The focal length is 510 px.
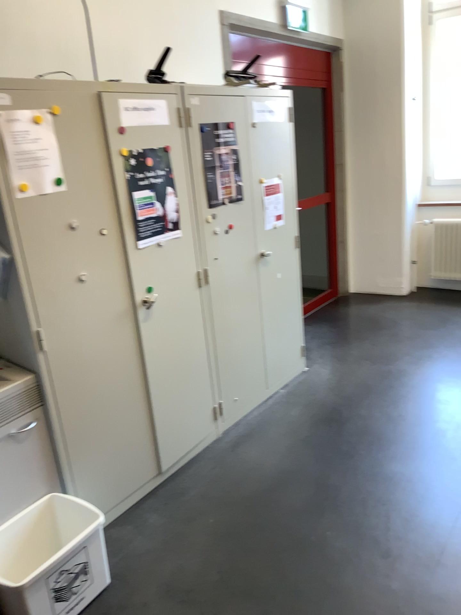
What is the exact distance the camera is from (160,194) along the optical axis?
7.96ft

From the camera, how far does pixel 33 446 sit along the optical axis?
6.63 feet

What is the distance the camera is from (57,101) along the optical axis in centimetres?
193

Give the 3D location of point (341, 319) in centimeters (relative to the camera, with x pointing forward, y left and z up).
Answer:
(461, -101, -17)

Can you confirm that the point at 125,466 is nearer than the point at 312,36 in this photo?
Yes

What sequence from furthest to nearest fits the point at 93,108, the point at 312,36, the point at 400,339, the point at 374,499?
the point at 312,36 → the point at 400,339 → the point at 374,499 → the point at 93,108

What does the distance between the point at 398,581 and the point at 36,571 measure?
4.26 feet

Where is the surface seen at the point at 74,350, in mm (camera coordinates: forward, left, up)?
(2119, 644, -208)

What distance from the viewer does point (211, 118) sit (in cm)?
270

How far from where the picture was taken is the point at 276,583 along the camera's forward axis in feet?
6.26

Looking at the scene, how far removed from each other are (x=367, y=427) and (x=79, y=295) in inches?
69.3

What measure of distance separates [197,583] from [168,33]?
2935mm

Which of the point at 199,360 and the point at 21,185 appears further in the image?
the point at 199,360

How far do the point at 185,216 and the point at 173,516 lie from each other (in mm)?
1440

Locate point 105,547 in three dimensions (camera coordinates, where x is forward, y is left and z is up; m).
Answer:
(2.17, 0.53, -1.05)

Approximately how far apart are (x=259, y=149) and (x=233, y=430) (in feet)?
5.51

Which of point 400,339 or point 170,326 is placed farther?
point 400,339

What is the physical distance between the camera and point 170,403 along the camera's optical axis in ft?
8.65

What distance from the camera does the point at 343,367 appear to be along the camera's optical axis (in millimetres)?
3670

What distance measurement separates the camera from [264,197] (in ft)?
10.3

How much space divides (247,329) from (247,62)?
2.14 metres

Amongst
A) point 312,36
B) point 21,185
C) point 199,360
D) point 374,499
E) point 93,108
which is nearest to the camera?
point 21,185

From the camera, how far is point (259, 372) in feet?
11.0
